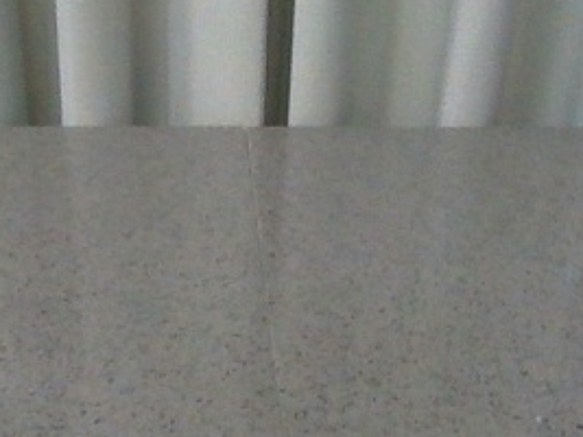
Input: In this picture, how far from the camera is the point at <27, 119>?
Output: Roughly 700 mm from the viewpoint.
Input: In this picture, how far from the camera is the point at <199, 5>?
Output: Roughly 668 mm from the viewpoint.
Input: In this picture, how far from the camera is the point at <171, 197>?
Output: Roughly 558 mm from the viewpoint.
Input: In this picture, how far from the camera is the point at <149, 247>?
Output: Roughly 497 mm from the viewpoint.
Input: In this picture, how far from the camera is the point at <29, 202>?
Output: Roughly 541 mm from the viewpoint.
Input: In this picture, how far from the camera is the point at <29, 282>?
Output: Roughly 451 mm from the viewpoint.
